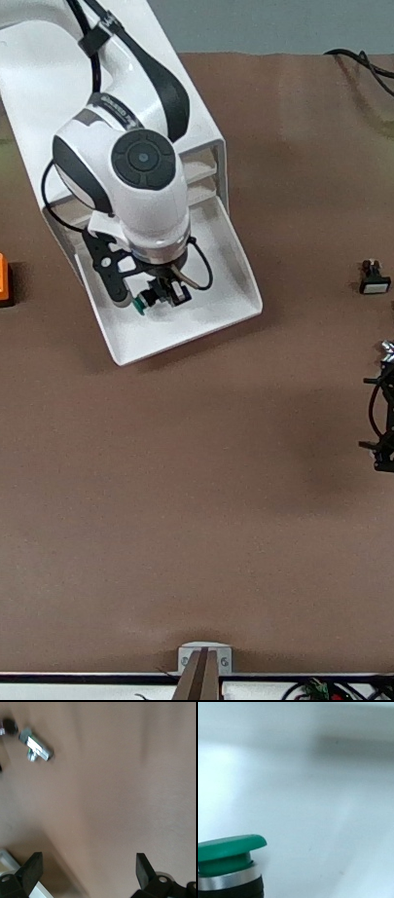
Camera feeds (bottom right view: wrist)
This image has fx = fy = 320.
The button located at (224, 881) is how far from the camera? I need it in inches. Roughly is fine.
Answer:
5 in
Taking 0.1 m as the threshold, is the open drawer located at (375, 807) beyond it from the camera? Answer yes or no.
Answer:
yes
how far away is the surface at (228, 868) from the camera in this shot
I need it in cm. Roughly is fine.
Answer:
13 cm
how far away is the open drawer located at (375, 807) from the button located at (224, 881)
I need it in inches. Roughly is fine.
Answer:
6 in
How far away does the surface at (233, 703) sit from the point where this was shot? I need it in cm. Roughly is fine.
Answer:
21 cm
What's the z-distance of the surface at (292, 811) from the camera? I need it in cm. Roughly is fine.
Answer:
24 cm
